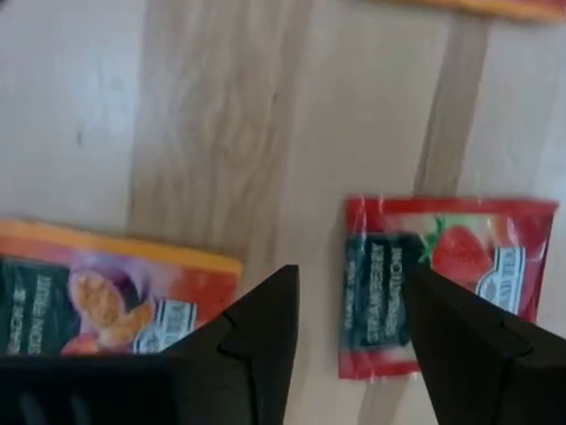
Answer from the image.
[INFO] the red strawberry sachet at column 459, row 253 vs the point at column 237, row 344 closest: point at column 237, row 344
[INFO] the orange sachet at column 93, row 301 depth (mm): 126
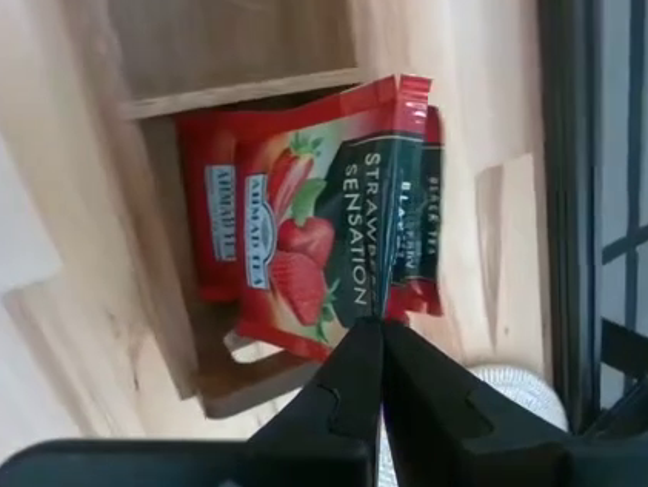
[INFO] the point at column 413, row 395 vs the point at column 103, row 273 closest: point at column 413, row 395
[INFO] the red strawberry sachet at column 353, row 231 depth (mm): 115
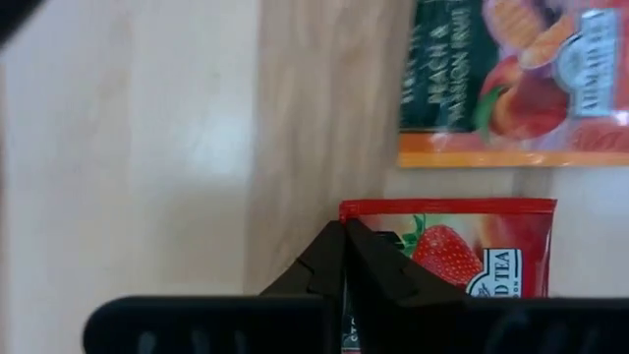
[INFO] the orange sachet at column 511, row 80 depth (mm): 103
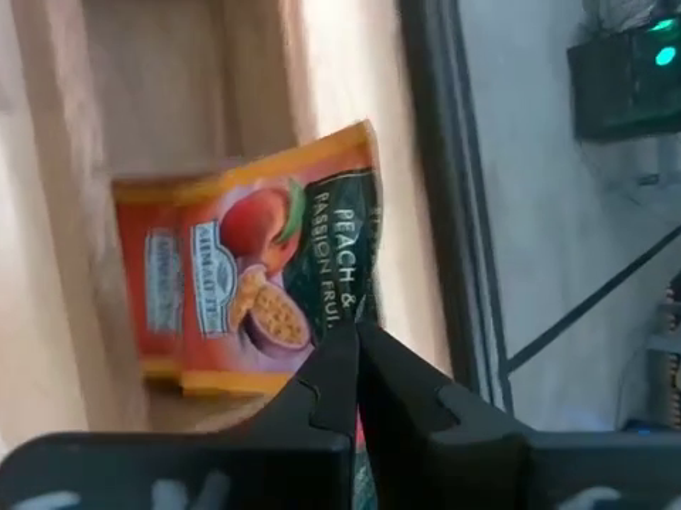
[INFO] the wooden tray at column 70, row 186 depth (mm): 116
